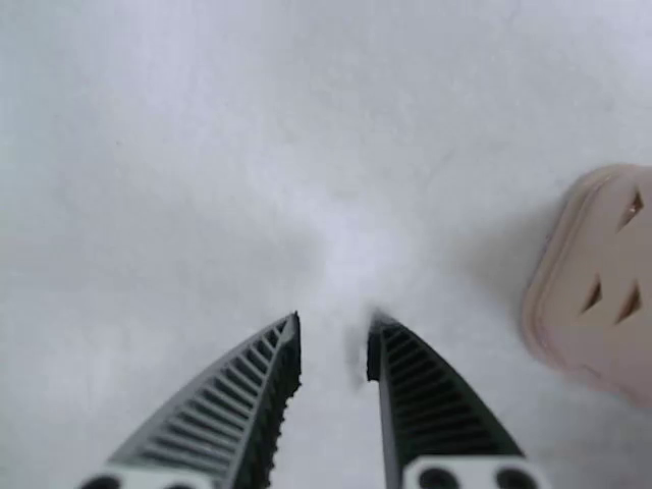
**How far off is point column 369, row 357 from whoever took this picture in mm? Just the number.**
145

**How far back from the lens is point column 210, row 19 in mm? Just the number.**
155

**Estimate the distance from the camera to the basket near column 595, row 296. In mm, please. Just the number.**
131

